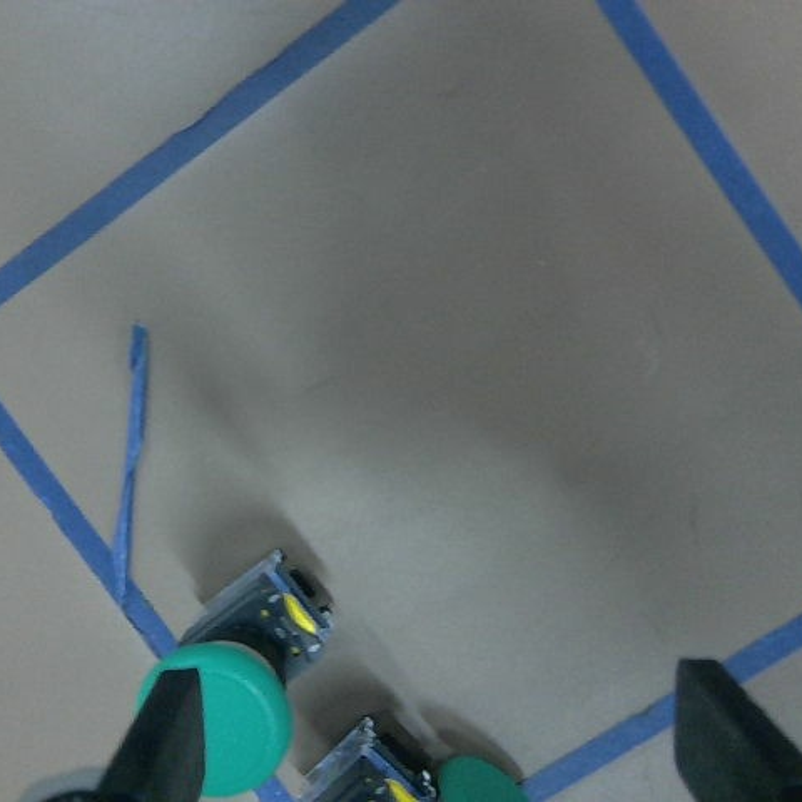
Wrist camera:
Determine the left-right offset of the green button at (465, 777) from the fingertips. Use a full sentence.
Compared with the fingertips, the green button at (465, 777) sits off to the side by 17 mm right.
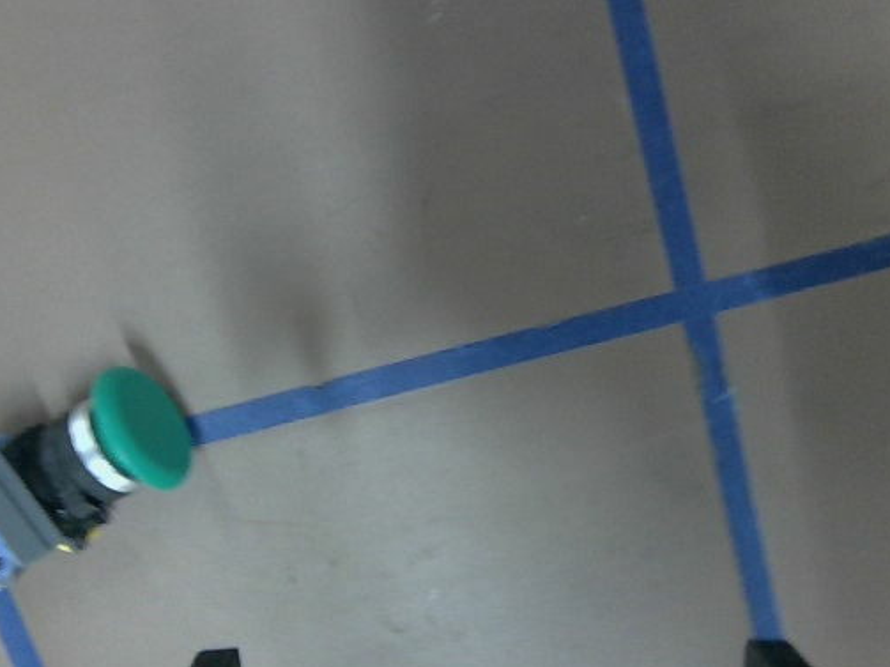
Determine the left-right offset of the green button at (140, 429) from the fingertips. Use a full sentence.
Compared with the fingertips, the green button at (140, 429) sits off to the side by 98 mm left.
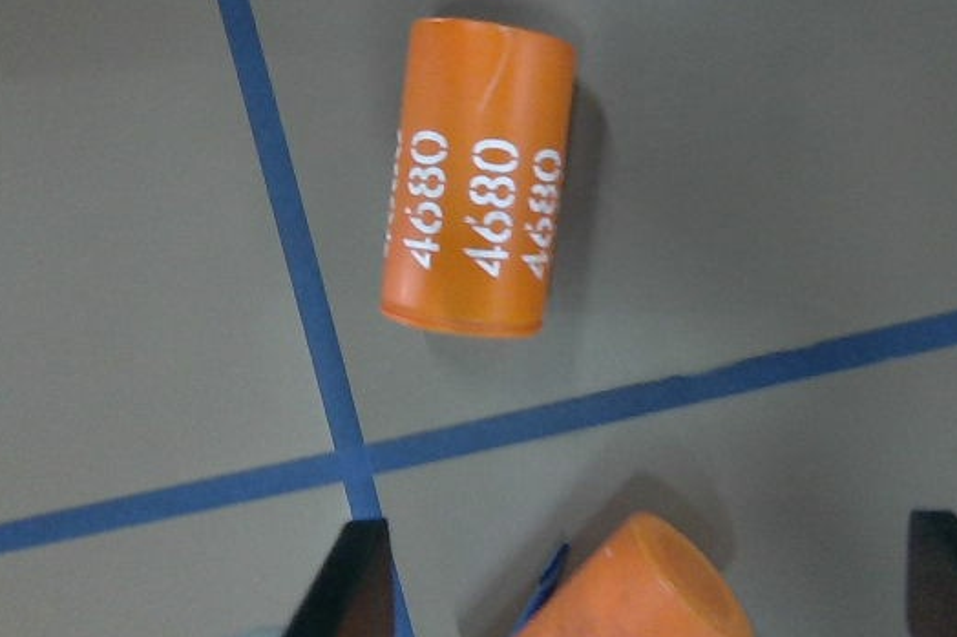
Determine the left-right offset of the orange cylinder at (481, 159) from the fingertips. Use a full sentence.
Compared with the fingertips, the orange cylinder at (481, 159) sits off to the side by 38 mm left.
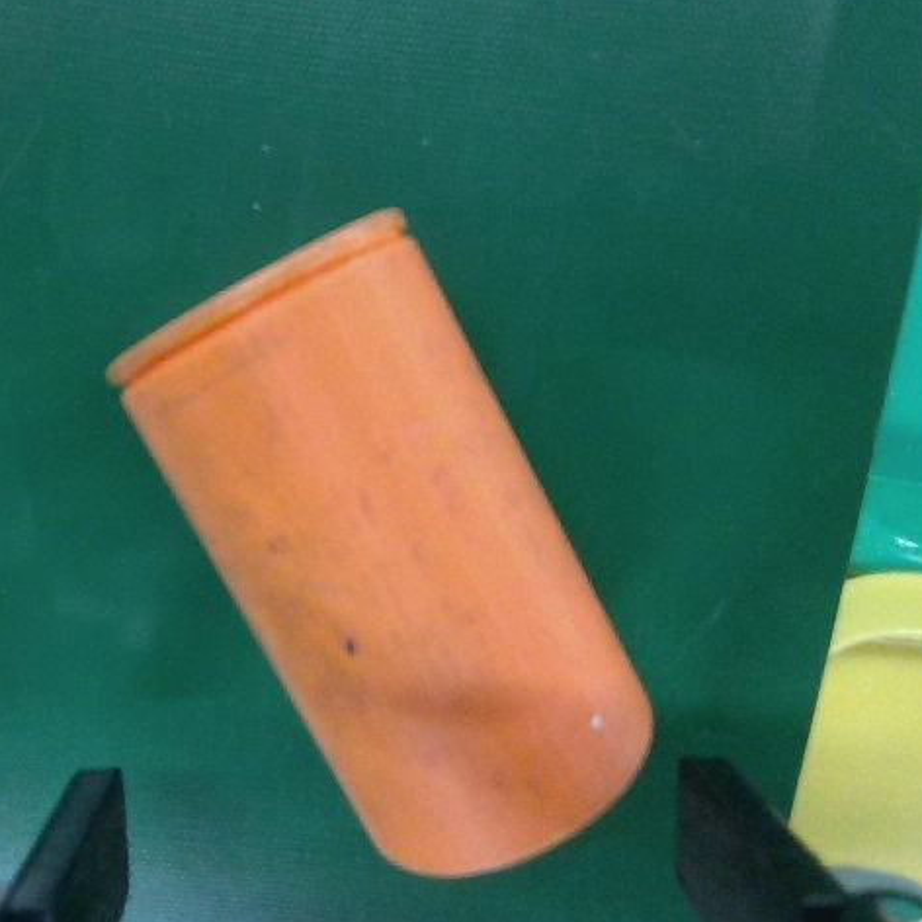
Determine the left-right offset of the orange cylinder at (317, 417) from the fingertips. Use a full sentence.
Compared with the fingertips, the orange cylinder at (317, 417) sits off to the side by 13 mm left.
